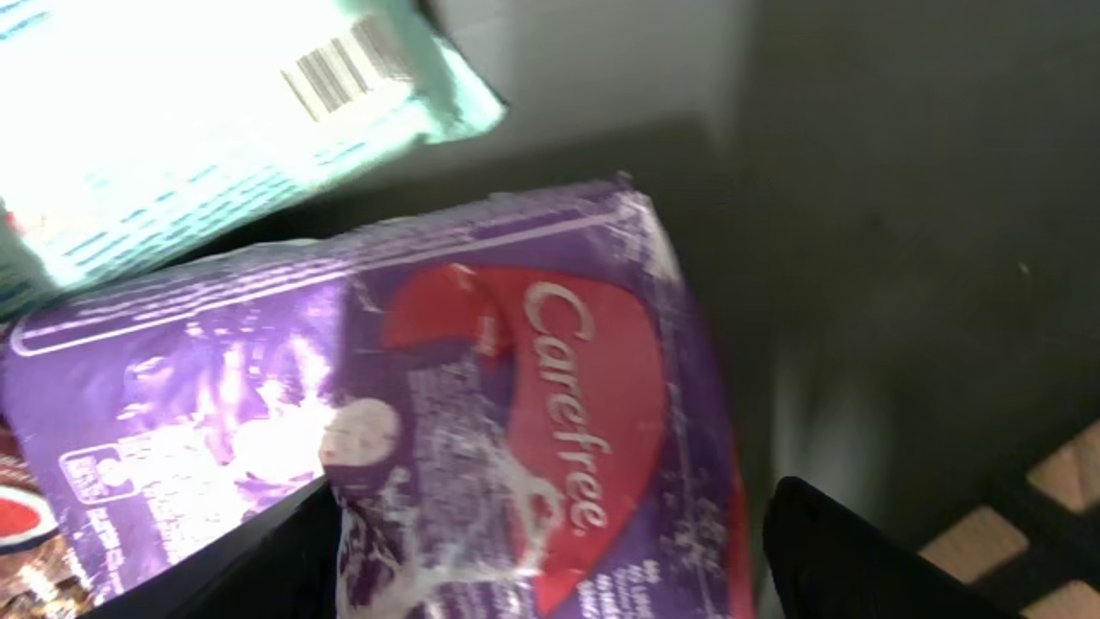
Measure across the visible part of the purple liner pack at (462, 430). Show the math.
Real span ~ 12.3 cm
Edges: (45, 492), (720, 393)
Apparent span = sqrt((720 - 45)**2 + (492 - 393)**2) = 682 px
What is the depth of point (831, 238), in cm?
13.4
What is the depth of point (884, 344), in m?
0.14
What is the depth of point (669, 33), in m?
0.13
